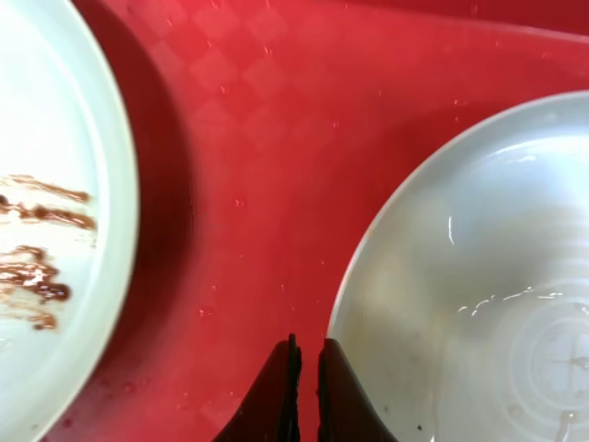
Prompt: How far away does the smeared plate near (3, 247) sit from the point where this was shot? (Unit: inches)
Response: Roughly 5 in.

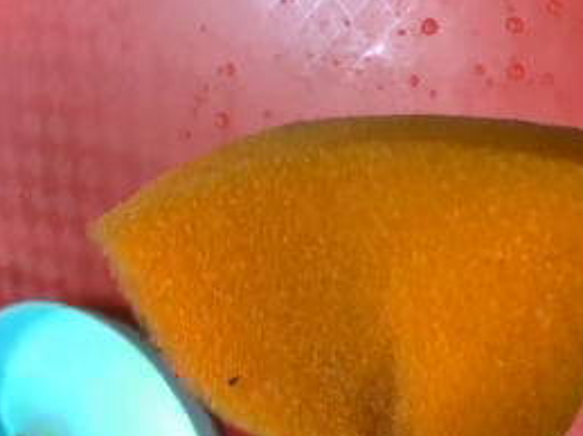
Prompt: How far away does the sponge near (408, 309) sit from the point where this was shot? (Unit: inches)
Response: Roughly 3 in.

